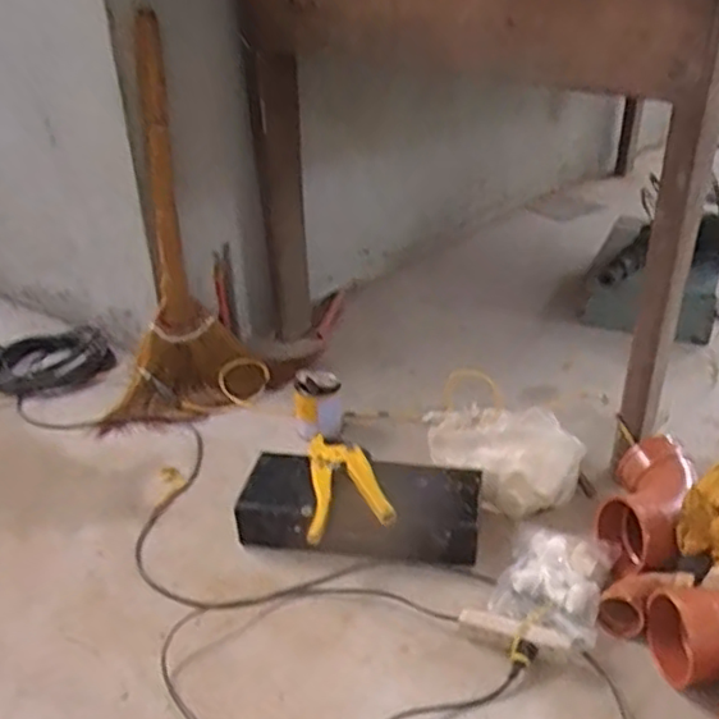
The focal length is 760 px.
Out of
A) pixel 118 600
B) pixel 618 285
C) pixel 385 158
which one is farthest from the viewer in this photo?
pixel 385 158

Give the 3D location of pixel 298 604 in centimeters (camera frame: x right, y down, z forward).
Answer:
(-8.3, 34.7, 104.8)

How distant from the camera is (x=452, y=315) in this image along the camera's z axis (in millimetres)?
1870

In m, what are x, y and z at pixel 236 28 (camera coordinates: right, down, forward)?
(-0.220, -0.600, 1.467)

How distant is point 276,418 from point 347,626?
0.48m

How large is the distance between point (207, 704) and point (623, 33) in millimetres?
1022

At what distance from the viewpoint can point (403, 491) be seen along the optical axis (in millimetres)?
1141

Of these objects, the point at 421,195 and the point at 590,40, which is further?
the point at 421,195

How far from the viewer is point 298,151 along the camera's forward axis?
164.4cm

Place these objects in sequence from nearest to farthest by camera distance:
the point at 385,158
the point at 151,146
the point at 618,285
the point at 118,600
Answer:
the point at 118,600
the point at 151,146
the point at 618,285
the point at 385,158

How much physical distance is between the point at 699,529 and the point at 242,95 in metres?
1.15

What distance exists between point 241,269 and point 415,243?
1.889 feet

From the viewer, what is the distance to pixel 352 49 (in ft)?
4.38

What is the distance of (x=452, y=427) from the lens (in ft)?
4.05

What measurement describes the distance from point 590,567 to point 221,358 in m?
0.91

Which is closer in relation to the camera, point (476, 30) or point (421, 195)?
point (476, 30)

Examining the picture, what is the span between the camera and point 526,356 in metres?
1.69

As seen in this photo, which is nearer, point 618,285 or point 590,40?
point 590,40

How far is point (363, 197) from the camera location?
186.1cm

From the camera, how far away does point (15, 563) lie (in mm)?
1130

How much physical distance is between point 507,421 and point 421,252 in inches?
36.49

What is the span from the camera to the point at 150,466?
1345 millimetres

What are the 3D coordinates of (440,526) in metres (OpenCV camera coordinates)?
(0.120, 0.244, 1.073)
